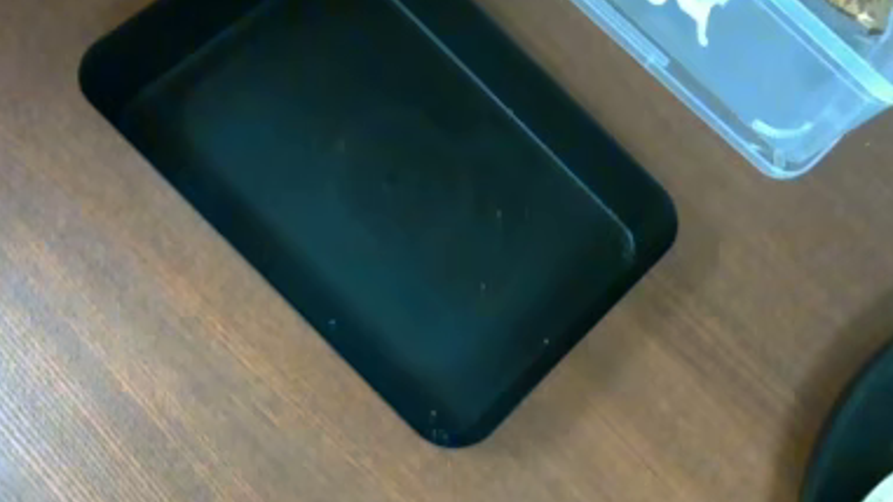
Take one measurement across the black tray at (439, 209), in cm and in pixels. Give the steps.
Actual size ≈ 19.8 cm
Edges: (260, 271), (500, 30)
Apparent size = √((500 − 260)² + (271 − 30)²) = 340 px
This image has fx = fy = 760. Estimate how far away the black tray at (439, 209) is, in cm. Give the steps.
Depth = focal length × actual size ÷ apparent size = 760 × 19.8 ÷ 340 = 44.3 cm
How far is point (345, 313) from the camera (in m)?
0.41
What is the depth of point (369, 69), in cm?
43.5
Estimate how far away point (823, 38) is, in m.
0.37
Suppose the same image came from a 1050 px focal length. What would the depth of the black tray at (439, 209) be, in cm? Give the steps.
Depth = focal length × actual size ÷ apparent size = 1050 × 19.8 ÷ 340 = 61.1 cm
